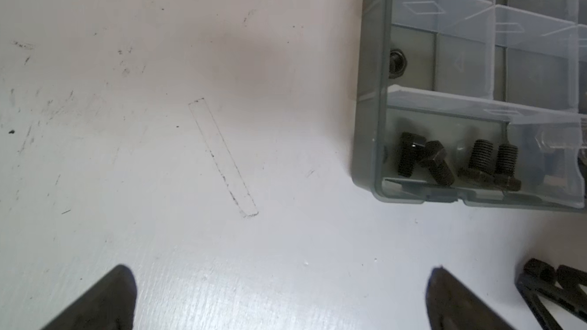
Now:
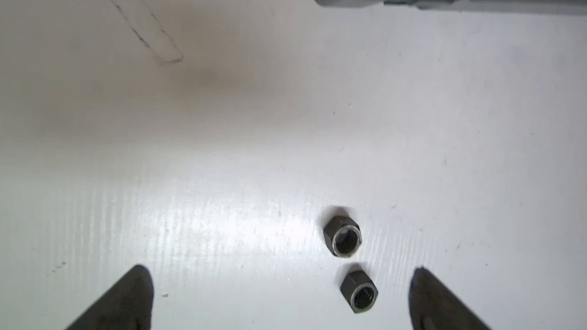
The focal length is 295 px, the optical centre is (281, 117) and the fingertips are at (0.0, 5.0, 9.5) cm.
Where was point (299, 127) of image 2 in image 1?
[334, 273]
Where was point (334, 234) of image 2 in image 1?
out of view
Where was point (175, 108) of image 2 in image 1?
[247, 249]
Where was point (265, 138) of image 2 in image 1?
[308, 279]
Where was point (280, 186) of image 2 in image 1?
[315, 321]
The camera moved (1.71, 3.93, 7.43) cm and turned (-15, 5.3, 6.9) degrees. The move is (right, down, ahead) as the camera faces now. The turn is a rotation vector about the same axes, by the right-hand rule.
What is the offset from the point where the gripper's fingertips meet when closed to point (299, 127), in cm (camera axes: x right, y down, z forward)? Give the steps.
Match in image 1: (334, 273)
Lens distortion: small, but non-square pixels can throw off triangulation
Depth ~ 17.3 cm
Right of the camera = (x - centre x) * depth / focal length = (299 - 281) * 17.3 / 295 = 1.1 cm
Down from the camera = (y - centre y) * depth / focal length = (127 - 117) * 17.3 / 295 = 0.6 cm
Offset = (right, down, depth) - fingertips = (1.1, 0.6, 17.3) - (0.0, 5.0, 9.5) = (1.1, -4.4, 7.8) cm
Is that point where the fingertips would close? no
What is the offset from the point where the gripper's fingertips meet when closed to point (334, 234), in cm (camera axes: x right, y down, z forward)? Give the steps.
Match in image 1: out of view, so can't triangulate
Depth ~ 17.8 cm
Right of the camera ~ 3.2 cm
Down from the camera ~ 6.6 cm
Offset = (right, down, depth) - fingertips = (3.2, 6.6, 17.8) - (0.0, 5.0, 9.5) = (3.2, 1.6, 8.3) cm
Is that point where the fingertips would close? no
